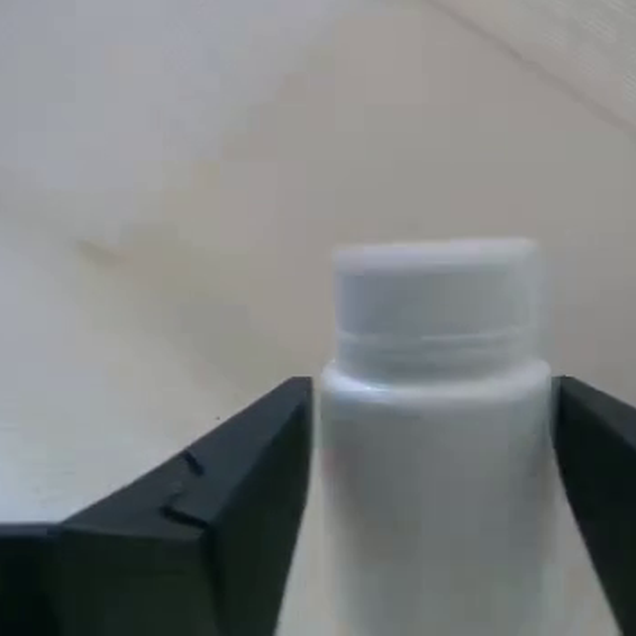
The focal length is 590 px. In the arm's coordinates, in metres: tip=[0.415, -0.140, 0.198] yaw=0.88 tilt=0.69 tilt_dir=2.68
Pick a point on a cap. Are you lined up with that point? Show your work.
Cap: pixel (435, 283)
Going straight down, the gripper lands at: (447, 412)
Offset right in the picture ≈ 0.000 m
Offset up in the picture ≈ 0.019 m
Picture right, in the arm's axes = (cos(yaw), sin(yaw)) = (cos(0.88), sin(0.88)) = (0.637, 0.771)
Picture up, in the arm's axes = (-sin(yaw), cos(yaw)) = (-0.771, 0.637)
Move = offset right × picture right + offset up × picture up = 0.000 × (0.637, 0.771) + 0.019 × (-0.771, 0.637) = (-0.015, 0.012) m
Target = tip + move = (0.415, -0.140) + (-0.015, 0.012) = (0.400, -0.128) m
Length of the move = √((-0.015)² + 0.012²) = 0.019 m
Lined up (within 0.02 m)? 0.019 < 0.02, so yes
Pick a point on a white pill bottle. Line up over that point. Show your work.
White pill bottle: pixel (436, 458)
Going straight down, the gripper lands at: (447, 412)
Offset right in the picture ≈ -0.002 m
Offset up in the picture ≈ -0.009 m
Picture right, in the arm's axes = (cos(yaw), sin(yaw)) = (cos(0.88), sin(0.88)) = (0.637, 0.771)
Picture up, in the arm's axes = (-sin(yaw), cos(yaw)) = (-0.771, 0.637)
Move = offset right × picture right + offset up × picture up = -0.002 × (0.637, 0.771) + (-0.009) × (-0.771, 0.637) = (0.006, -0.007) m
Target = tip + move = (0.415, -0.140) + (0.006, -0.007) = (0.421, -0.147) m
Length of the move = √(0.006² + (-0.007)²) = 0.009 m
Lined up already (within 0.02 m)? 0.009 < 0.02, so yes
